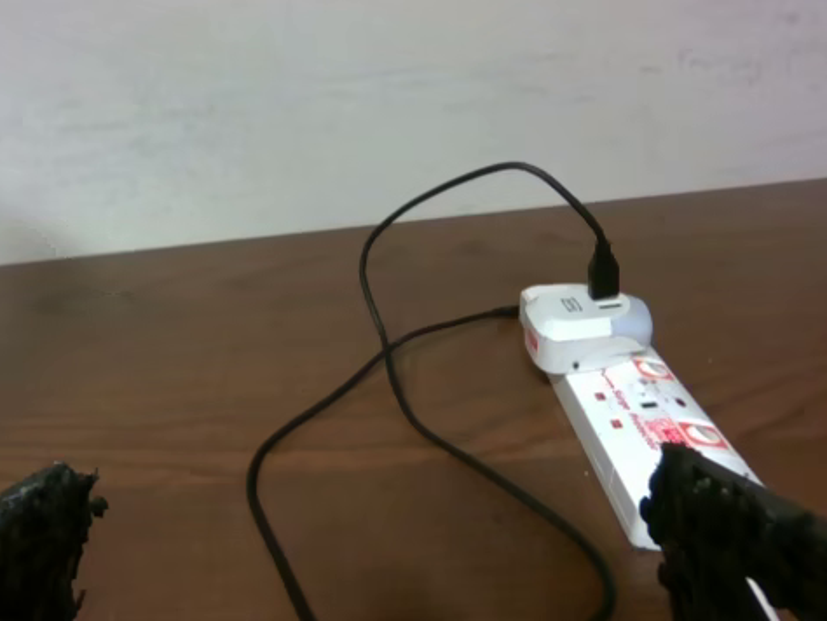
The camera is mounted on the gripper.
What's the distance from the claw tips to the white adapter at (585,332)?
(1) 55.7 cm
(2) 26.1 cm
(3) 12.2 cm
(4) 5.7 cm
2
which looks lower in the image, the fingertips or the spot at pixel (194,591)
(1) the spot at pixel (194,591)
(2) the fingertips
1
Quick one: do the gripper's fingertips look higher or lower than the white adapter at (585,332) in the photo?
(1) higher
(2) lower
2
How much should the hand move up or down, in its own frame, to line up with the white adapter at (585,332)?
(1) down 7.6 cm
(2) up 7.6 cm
1
